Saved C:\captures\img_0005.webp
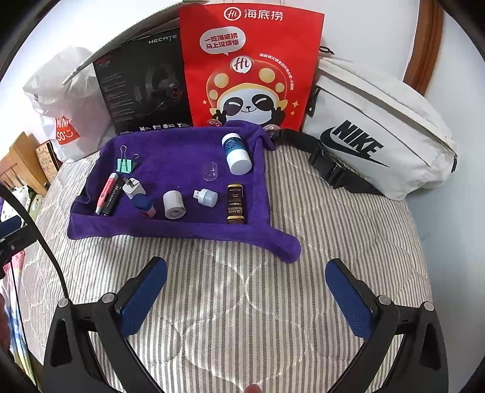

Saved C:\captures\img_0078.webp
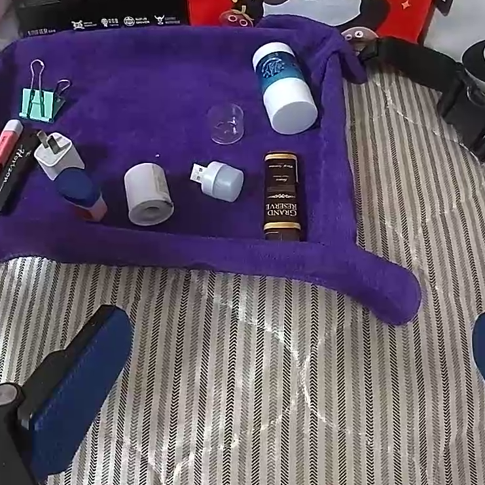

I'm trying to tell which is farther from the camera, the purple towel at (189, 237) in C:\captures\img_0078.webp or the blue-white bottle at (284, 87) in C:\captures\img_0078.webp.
I think the blue-white bottle.
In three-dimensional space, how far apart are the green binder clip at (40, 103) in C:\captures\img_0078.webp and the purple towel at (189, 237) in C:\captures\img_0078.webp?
I'd say 20.9 cm.
